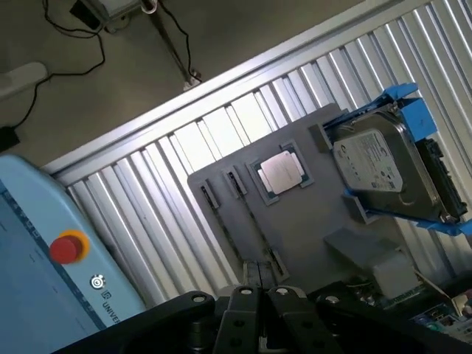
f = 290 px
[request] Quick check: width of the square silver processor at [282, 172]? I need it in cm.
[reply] Approximately 4.8cm.
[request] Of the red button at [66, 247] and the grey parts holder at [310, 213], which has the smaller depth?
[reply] The red button.
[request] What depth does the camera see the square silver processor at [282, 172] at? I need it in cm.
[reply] Approximately 34.2cm.
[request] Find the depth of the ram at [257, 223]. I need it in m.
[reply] Approximately 0.354m.
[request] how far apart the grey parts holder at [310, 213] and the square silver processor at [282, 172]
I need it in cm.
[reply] Approximately 6.4cm.
